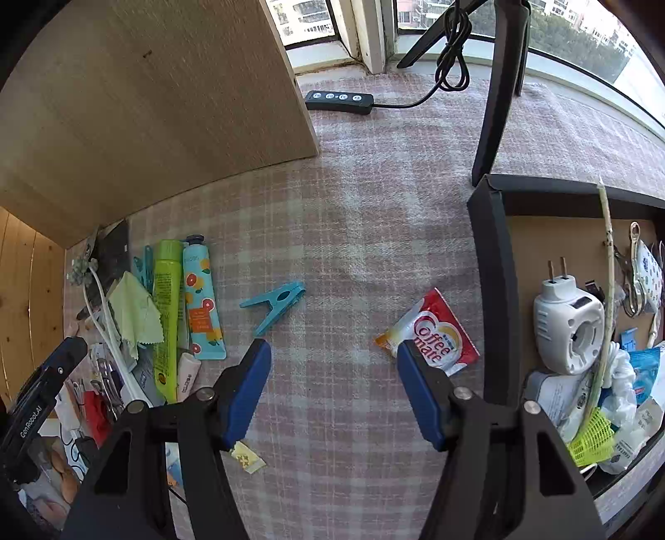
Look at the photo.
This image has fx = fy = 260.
<question>The Coffee-mate sachet near (x=432, y=335) is how far from the camera? Roughly is fine.</question>
<answer>17 cm</answer>
<question>Looking at this photo, what's the depth of the small yellow sachet near (x=247, y=455)? Roughly is fine.</question>
<answer>19 cm</answer>
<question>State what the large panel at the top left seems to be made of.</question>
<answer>wood</answer>
<question>What's the depth of the blue clothes peg near (x=274, y=305) in this frame? Roughly is fine.</question>
<answer>19 cm</answer>
<question>does the camera sit more than 6 cm from the black tray near (x=495, y=291)</question>
<answer>yes</answer>
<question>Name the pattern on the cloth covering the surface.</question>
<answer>plaid checks</answer>
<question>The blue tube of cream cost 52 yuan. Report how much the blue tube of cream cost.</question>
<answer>52 yuan</answer>
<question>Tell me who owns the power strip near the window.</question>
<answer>can't tell from the photo</answer>
